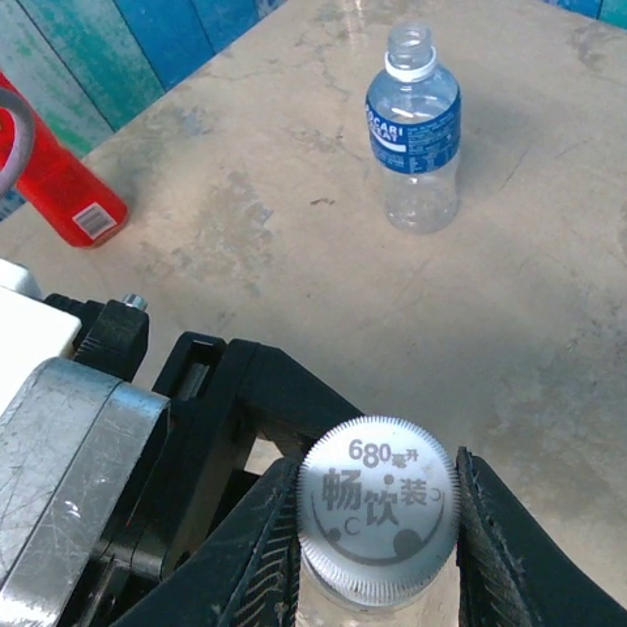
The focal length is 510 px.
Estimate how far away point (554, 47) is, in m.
0.505
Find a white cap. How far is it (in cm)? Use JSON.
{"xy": [378, 510], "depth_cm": 8.7}
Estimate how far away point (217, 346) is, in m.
0.164
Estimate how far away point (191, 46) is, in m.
0.626
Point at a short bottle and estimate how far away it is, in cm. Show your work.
Location: (413, 132)
Edge pixels: (369, 128), (460, 128)
Size in the image = 460 − 369 = 91 px
Actual size ≈ 6.1 cm
Distance from the camera = focal length × actual size ÷ size in the image = 510 × 6.1 ÷ 91 = 34.2 cm
